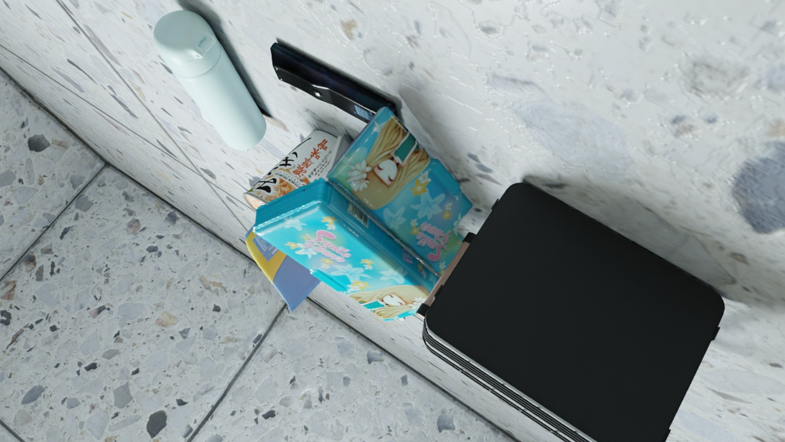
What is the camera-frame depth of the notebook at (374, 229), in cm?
70.4
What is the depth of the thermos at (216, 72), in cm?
70.2
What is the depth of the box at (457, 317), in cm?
85.5
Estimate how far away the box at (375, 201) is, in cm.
58.6
